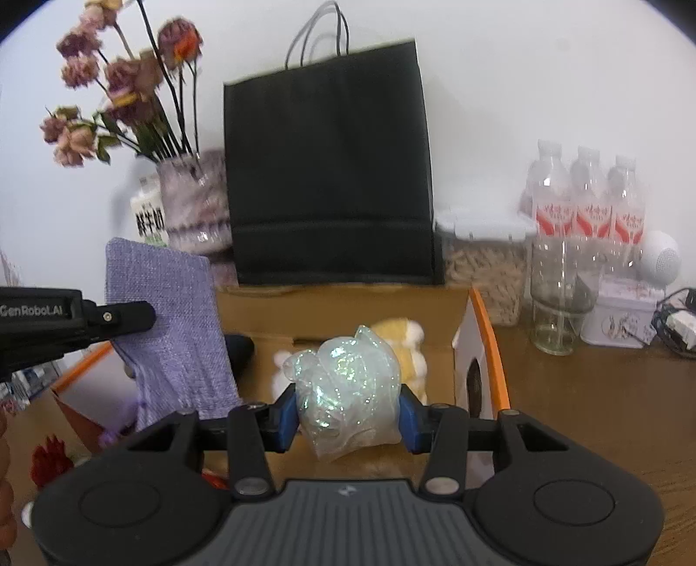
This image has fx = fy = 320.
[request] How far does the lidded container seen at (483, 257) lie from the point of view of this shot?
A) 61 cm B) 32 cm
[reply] B)
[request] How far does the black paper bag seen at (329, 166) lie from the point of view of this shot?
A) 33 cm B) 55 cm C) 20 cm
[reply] A)
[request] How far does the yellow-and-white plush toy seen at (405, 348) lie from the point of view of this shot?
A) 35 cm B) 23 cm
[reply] B)
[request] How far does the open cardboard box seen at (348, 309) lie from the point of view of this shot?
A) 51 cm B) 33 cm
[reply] B)
